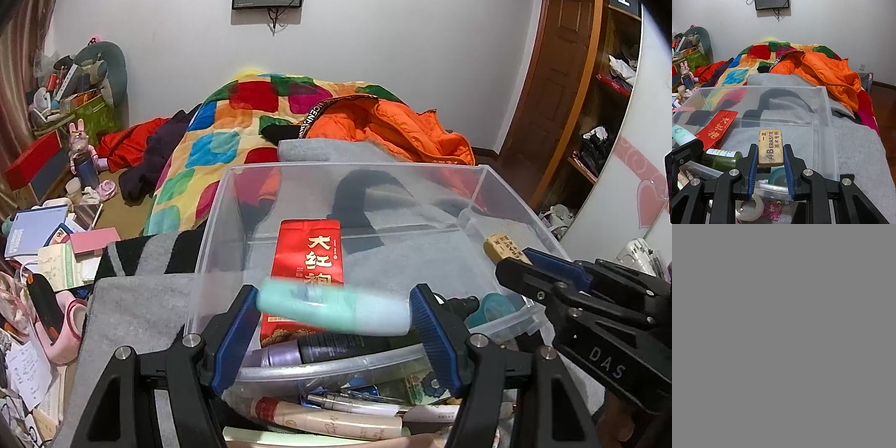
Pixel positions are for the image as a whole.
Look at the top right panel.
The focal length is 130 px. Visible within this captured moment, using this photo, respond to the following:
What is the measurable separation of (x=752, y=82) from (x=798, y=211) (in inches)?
14.20

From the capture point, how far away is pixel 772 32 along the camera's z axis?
1397 mm

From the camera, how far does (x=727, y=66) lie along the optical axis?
892 millimetres

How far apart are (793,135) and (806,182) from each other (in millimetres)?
154

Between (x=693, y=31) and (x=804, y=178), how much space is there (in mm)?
2106

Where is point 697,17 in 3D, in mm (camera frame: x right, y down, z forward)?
(-1185, -1412, 1148)

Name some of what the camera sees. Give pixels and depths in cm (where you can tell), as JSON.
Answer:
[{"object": "clear plastic box", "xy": [823, 103]}, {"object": "teal tape roll", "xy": [778, 175], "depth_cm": 15.0}, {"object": "grey blanket", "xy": [854, 145], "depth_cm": 19.9}, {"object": "red packet", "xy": [716, 127], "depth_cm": 21.9}, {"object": "white tape roll", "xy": [750, 207], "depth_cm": 12.8}, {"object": "dark green bottle", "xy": [722, 157], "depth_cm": 13.8}]

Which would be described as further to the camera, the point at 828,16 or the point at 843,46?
the point at 843,46

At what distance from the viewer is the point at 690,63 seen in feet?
3.986

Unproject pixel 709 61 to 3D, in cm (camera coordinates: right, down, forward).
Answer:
(-110.7, -79.0, 161.1)

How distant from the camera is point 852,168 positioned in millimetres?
161

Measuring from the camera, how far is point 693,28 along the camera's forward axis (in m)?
1.205

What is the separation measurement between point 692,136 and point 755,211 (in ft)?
0.389

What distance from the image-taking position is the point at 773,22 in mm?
1310

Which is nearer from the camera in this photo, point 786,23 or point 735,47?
point 786,23

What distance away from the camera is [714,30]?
1331mm

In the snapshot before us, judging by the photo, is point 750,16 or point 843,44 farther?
point 843,44

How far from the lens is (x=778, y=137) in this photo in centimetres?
12.7
